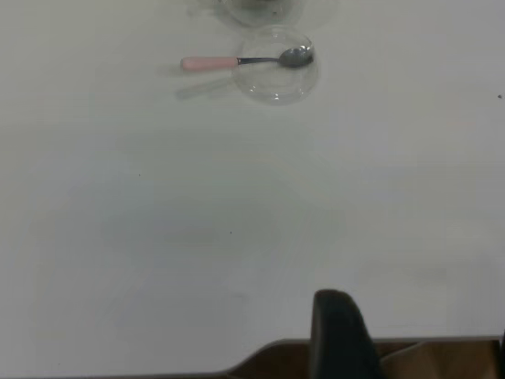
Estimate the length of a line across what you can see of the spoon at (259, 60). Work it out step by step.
Actual span ≈ 13.3 cm
Endpoints: (183, 68), (312, 55)
Span in pixels = √((312 − 183)² + (68 − 55)²) = 130 px
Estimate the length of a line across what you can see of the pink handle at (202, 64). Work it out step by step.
Actual span ≈ 5.7 cm
Endpoints: (181, 64), (237, 64)
Span in pixels = 237 − 181 = 56 px
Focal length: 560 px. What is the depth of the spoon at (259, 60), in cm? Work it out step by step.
Depth = focal length × actual span ÷ span in pixels = 560 × 13.3 ÷ 130 = 57.3 cm
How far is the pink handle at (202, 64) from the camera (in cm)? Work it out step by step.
Depth = focal length × actual span ÷ span in pixels = 560 × 5.7 ÷ 56 = 57.0 cm
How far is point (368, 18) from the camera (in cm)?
61.0
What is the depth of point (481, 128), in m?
0.559
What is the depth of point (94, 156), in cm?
52.8
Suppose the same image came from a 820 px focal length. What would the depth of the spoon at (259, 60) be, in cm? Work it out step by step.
Depth = focal length × actual span ÷ span in pixels = 820 × 13.3 ÷ 130 = 83.9 cm
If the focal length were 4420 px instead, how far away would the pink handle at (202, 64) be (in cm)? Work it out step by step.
Depth = focal length × actual span ÷ span in pixels = 4420 × 5.7 ÷ 56 = 449.9 cm
